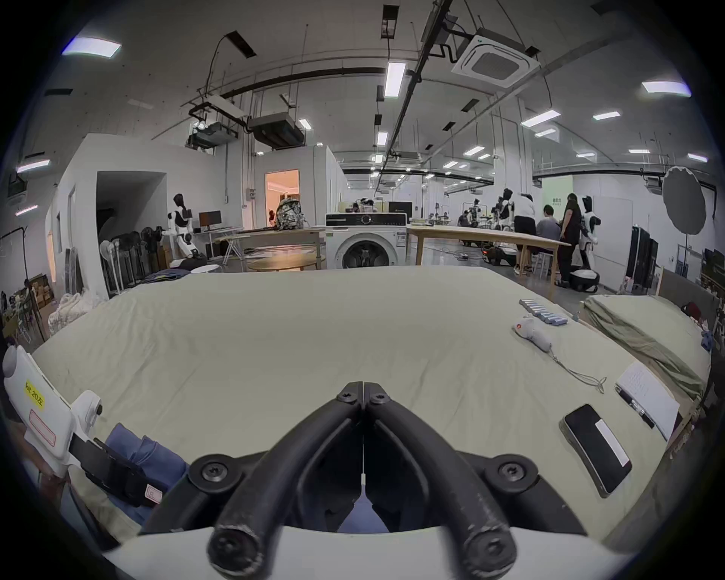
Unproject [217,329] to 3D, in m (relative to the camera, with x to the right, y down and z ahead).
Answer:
(-0.383, 0.104, 0.480)

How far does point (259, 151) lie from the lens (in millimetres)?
5513

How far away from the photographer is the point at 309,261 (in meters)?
1.896

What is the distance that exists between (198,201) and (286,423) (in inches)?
251.21

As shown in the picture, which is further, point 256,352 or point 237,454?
point 256,352

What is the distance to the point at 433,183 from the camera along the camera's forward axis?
7244mm

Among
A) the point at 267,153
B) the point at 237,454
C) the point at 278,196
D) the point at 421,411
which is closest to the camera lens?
the point at 237,454

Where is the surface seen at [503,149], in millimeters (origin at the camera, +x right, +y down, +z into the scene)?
(4242, -4225, 4612)

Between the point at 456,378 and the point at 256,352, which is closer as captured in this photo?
the point at 456,378

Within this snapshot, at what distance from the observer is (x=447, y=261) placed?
4.219 m

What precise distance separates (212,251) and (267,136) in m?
3.338

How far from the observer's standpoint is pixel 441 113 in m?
6.093

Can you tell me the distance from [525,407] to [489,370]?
104 millimetres

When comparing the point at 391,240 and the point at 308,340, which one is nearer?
the point at 308,340

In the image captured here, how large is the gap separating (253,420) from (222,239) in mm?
1776

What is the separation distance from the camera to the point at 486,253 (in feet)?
12.427

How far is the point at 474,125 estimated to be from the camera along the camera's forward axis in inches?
219.58

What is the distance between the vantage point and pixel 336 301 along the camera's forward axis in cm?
66.0

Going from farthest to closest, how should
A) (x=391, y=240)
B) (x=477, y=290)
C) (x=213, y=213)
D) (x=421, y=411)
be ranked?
(x=213, y=213), (x=391, y=240), (x=477, y=290), (x=421, y=411)

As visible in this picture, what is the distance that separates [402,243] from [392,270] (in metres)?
0.591

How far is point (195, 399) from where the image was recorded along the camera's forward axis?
26.2 centimetres

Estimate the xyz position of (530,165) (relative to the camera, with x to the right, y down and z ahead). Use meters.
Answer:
(5.185, -3.831, 4.514)

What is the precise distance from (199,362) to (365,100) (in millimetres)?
8514
